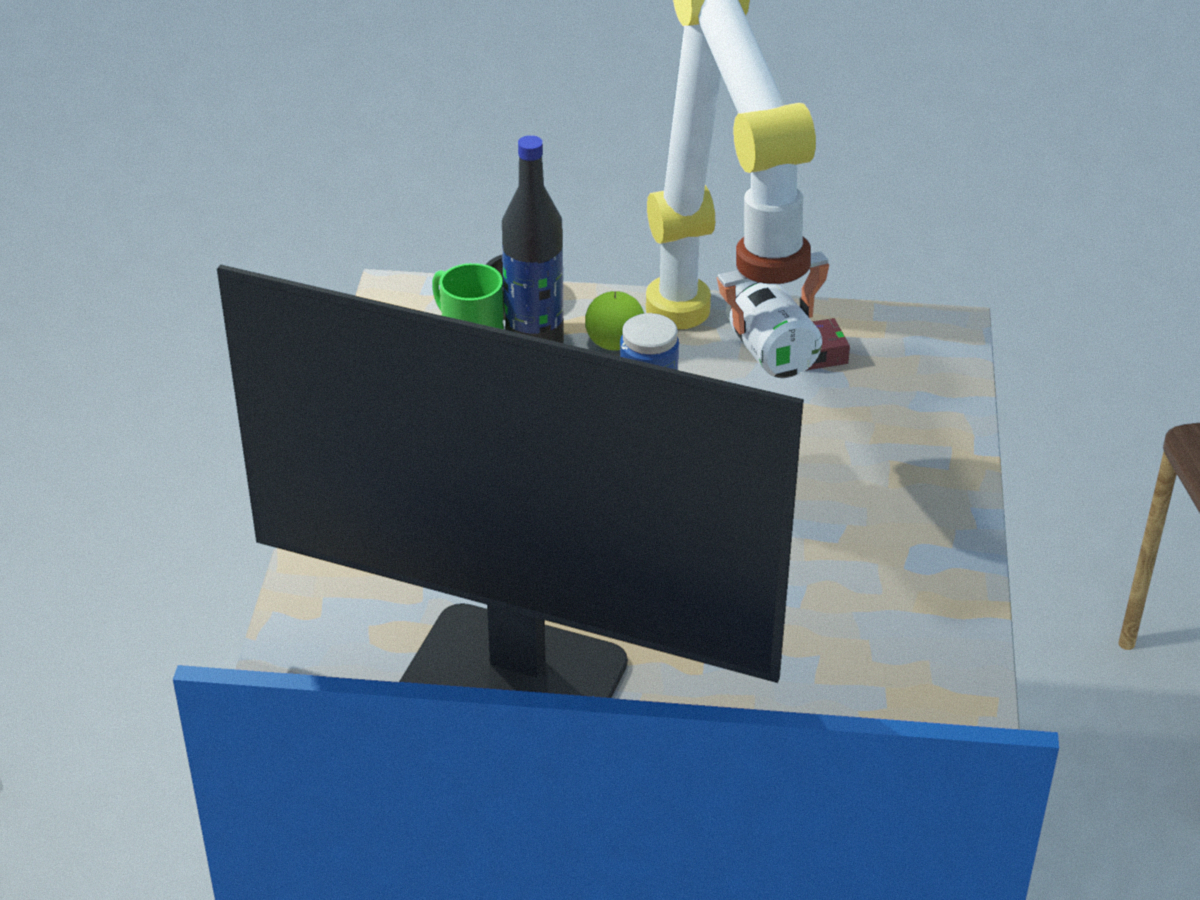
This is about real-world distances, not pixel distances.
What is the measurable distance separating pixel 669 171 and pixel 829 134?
2.217 m

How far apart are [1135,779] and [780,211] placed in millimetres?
1427

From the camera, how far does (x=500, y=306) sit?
262.6 centimetres

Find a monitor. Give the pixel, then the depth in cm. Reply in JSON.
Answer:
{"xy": [517, 486], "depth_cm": 203.5}

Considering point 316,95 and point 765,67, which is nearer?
point 765,67

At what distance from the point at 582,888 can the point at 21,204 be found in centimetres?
279.0

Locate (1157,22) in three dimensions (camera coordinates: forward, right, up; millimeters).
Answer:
(5102, 1376, 1055)

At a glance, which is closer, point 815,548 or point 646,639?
point 646,639

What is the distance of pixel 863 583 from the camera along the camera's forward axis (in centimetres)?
234.6

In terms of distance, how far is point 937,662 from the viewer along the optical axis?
225.3cm

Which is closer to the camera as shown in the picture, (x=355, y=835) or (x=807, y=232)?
(x=355, y=835)

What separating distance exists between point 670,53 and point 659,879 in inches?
124.02

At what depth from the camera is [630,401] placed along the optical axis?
1.913 m

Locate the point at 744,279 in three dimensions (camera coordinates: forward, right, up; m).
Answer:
(2.315, 0.162, 0.191)

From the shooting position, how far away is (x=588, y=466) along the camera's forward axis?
198.4 centimetres

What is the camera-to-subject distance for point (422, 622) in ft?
7.538

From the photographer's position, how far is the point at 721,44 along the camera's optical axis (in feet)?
7.514

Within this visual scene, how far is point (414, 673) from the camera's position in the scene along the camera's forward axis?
87.60 inches
